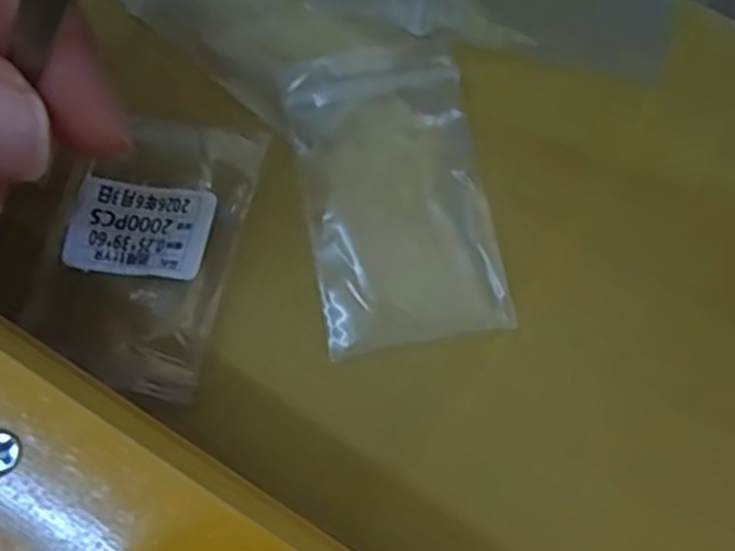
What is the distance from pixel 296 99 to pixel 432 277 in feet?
0.158

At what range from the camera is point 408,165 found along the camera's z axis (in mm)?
158

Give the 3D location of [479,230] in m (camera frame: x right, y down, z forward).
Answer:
(0.023, -0.009, 0.154)

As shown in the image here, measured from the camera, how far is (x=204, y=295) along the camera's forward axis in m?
0.151

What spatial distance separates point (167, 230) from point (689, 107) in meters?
0.118

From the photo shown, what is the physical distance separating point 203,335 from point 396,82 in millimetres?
68

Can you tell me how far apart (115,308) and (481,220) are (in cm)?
7.7

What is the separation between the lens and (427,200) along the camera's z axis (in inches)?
6.17

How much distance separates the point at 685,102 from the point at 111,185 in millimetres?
128

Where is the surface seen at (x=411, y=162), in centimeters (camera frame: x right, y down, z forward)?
(0.9, -2.4, 15.7)

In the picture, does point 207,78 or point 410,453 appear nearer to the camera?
point 410,453

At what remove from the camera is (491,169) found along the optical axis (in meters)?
0.157

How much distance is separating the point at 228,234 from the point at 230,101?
1.29 inches

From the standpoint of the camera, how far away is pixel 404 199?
6.16 inches

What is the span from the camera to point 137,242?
0.154m

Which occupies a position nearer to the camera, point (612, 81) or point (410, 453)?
point (410, 453)

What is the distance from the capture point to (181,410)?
0.144m

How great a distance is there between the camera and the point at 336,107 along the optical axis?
0.160 metres

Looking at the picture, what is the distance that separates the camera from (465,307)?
152 mm

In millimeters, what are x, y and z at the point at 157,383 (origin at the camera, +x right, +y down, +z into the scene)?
(-41, 21, 144)
